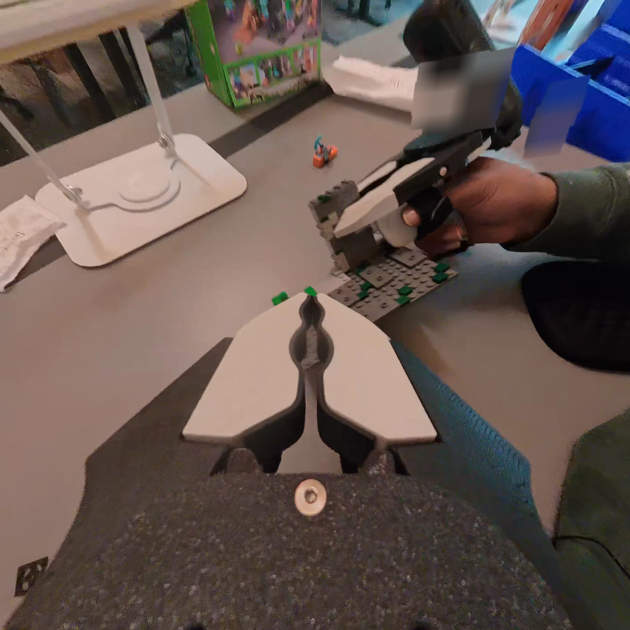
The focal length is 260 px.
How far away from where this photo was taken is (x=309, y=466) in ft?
0.717

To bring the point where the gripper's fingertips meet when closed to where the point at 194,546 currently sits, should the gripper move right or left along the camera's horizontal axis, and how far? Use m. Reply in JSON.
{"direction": "left", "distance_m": 0.018}

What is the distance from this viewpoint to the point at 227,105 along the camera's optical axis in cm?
45.3

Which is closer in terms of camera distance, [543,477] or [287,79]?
[543,477]

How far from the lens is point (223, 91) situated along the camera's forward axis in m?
0.431

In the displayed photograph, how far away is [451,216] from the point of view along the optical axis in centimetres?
24.4

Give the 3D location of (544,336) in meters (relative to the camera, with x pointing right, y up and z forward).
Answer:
(0.241, -0.023, 0.278)

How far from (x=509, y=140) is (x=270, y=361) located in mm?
283

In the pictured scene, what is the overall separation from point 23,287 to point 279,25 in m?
0.500

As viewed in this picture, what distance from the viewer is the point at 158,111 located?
32.8cm

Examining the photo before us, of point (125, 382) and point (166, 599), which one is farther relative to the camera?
point (125, 382)

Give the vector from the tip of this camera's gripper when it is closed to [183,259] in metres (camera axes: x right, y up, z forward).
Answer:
(-0.150, 0.055, 0.161)

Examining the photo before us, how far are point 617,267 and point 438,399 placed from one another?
15.66 inches

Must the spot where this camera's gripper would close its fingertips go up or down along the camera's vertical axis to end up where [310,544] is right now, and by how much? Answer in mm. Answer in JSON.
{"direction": "down", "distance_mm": 47}

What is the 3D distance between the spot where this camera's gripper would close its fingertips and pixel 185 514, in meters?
0.109

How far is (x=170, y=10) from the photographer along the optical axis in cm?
24.9

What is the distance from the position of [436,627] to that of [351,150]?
484 mm

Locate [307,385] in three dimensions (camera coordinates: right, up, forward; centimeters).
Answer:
(-0.7, -6.6, 24.8)

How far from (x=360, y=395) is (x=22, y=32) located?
12.80 inches

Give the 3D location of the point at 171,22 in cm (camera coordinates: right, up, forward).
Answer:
(-100.5, 204.2, 184.5)

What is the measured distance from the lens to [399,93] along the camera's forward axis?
43.3 centimetres

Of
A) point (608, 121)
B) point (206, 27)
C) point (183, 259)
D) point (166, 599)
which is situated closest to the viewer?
point (166, 599)

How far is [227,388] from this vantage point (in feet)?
0.246

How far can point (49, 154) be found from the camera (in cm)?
37.4

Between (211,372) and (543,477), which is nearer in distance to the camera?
(211,372)

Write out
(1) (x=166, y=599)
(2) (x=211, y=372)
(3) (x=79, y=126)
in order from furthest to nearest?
(3) (x=79, y=126), (2) (x=211, y=372), (1) (x=166, y=599)

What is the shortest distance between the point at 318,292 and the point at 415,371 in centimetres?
17.1
